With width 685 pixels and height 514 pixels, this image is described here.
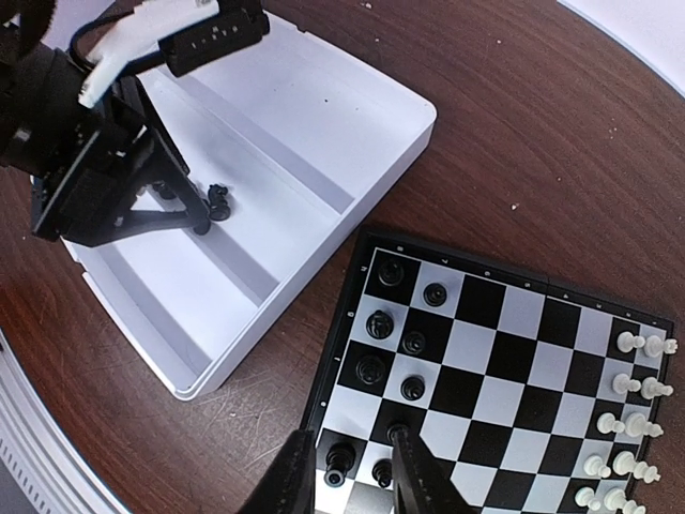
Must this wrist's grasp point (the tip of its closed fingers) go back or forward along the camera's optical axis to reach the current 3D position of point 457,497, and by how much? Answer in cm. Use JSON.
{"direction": "back", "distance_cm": 3.2}

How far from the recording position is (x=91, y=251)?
0.867 ft

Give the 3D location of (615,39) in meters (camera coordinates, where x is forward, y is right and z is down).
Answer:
(0.298, 0.320, -0.257)

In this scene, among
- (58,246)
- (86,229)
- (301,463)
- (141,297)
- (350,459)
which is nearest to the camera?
(301,463)

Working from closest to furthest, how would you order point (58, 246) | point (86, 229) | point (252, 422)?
point (86, 229), point (252, 422), point (58, 246)

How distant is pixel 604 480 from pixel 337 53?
399 millimetres

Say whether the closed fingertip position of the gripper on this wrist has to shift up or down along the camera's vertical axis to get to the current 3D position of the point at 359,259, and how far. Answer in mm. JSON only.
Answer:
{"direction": "up", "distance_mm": 51}

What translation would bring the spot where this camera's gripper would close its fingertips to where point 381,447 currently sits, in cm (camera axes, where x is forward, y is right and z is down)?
(12.6, 2.1, 7.3)

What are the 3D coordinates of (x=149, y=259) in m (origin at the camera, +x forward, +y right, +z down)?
(0.271, -0.165, 0.004)

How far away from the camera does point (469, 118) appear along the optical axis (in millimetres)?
281

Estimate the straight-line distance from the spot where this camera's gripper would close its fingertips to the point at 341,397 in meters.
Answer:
0.141

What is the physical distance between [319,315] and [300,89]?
19.2cm

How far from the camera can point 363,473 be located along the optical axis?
0.704 ft

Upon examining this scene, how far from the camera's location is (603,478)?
7.70 inches

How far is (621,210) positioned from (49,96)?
0.395m

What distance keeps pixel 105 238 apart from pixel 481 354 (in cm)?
23.6

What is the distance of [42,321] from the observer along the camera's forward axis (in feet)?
0.890

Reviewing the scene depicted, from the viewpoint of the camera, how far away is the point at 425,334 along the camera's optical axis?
0.232m

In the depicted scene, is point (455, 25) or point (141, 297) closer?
point (141, 297)

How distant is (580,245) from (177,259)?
12.80 inches

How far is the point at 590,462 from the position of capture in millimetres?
197

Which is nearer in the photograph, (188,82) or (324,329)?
(324,329)

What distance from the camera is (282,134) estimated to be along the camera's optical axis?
28.5 centimetres

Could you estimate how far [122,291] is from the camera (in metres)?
0.259

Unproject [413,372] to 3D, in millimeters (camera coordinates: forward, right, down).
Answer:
(228, 43, 77)

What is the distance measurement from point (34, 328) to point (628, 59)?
0.714 meters

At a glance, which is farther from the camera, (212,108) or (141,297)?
(212,108)
